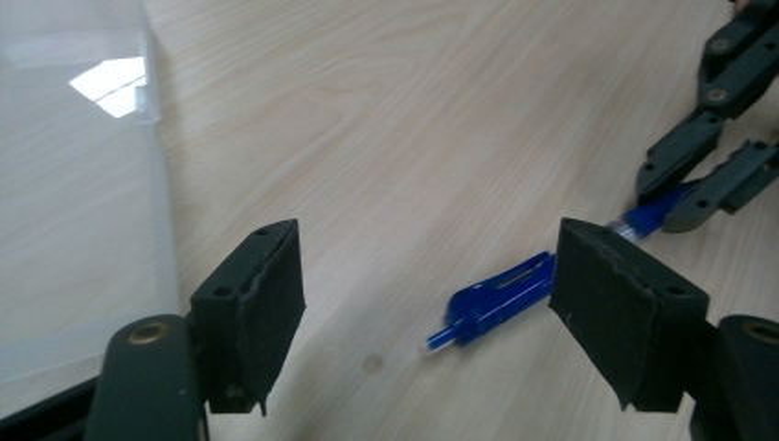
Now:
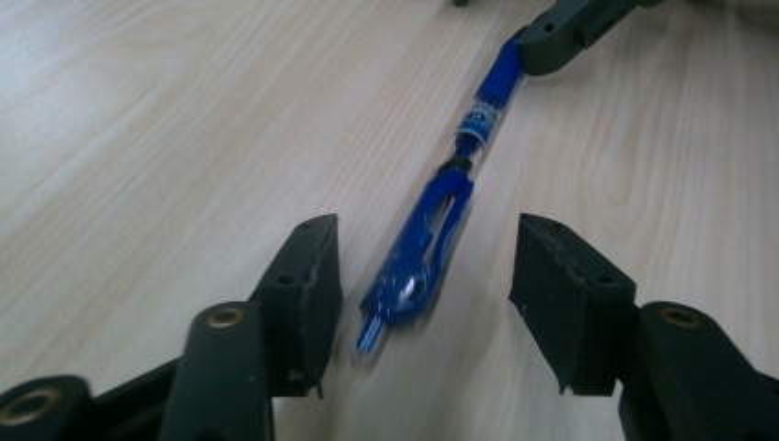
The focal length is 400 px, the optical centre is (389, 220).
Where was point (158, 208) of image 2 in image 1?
[339, 206]
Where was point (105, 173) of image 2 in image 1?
[305, 176]
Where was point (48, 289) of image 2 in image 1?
hidden
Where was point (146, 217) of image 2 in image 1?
[331, 211]
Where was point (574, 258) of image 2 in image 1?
on the gripper
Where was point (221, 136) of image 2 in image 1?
[383, 163]
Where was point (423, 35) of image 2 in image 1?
[537, 109]
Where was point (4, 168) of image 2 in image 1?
[244, 162]
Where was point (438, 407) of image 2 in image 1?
[528, 387]
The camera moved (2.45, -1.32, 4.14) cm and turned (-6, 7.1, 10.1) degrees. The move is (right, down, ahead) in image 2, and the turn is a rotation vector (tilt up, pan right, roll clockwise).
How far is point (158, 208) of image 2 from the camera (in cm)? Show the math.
Same point in image 1: (339, 206)
Lens distortion: small
With the camera's turn undone = (339, 206) rotated by (6, -7.1, -10.1) degrees = (282, 177)
Shift in x = 282 - 158 = 124 px
Pixels from centre = 282 - 389 = -107 px
Depth = (focal length × move right - pixels from centre × move ahead) / shift = (400 × 2.45 - (-107) × 4.14) / 124 = (980 - (-442.98)) / 124 = 1422.98 / 124 = 11.5 cm
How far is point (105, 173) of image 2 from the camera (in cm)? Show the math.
Same point in image 1: (305, 176)
Lens distortion: small
With the camera's turn undone = (305, 176) rotated by (6, -7.1, -10.1) degrees = (239, 152)
Shift in x = 239 - 105 = 134 px
Pixels from centre = 239 - 389 = -150 px
Depth = (focal length × move right - pixels from centre × move ahead) / shift = (400 × 2.45 - (-150) × 4.14) / 134 = (980 - (-621)) / 134 = 1601 / 134 = 11.9 cm
